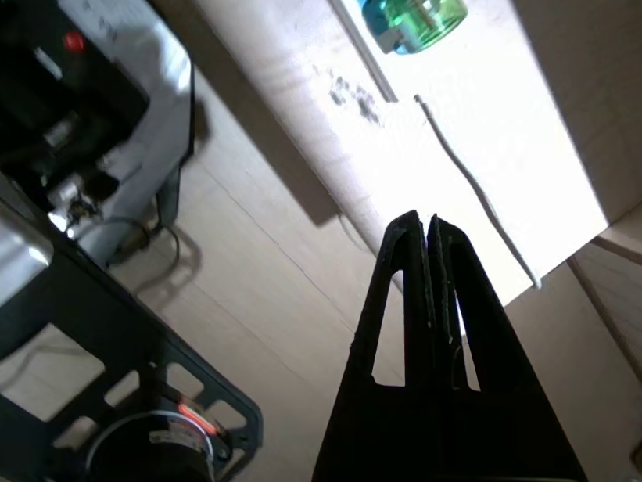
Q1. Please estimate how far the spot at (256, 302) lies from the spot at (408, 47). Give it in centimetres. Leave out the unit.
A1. 107.9

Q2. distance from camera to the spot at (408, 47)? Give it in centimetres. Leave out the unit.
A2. 32.9

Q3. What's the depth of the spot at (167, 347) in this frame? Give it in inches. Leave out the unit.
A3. 16.6

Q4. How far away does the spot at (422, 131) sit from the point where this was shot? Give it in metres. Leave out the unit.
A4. 0.431

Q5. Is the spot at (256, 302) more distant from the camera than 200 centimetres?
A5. no

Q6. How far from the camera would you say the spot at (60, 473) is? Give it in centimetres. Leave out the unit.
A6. 42.0

